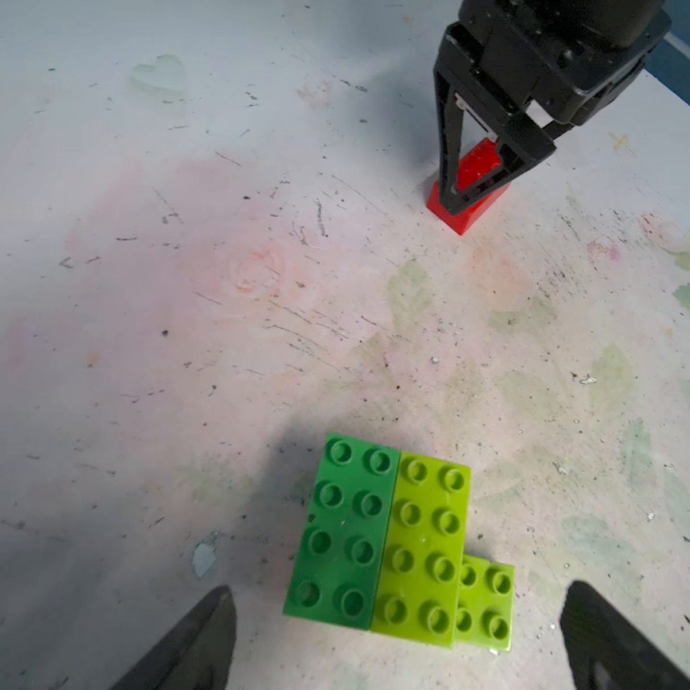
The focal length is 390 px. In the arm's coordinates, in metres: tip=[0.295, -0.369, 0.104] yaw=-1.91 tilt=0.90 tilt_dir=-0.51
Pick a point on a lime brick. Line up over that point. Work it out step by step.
Lime brick: pixel (421, 562)
Going straight down, the gripper lands at: (369, 576)
Gap right in the picture ~ 0.020 m
Gap up in the picture ~ 0.004 m
Picture right, in the arm's axes = (cos(yaw), sin(yaw)) = (cos(-1.91), sin(-1.91)) = (-0.333, -0.943)
Picture up, in the arm's axes = (-sin(yaw), cos(yaw)) = (0.943, -0.333)
Move = gap right * picture right + gap up * picture up = 0.020 * (-0.333, -0.943) + 0.004 * (0.943, -0.333) = (-0.003, -0.020) m
New position = tip + move = (0.295, -0.369) + (-0.003, -0.020) = (0.292, -0.389) m
Distance to move = sqrt((-0.003)**2 + (-0.020)**2) = 0.02022 m
Lined up before moving (within 0.02 m)? 0.02022 >= 0.02, so no
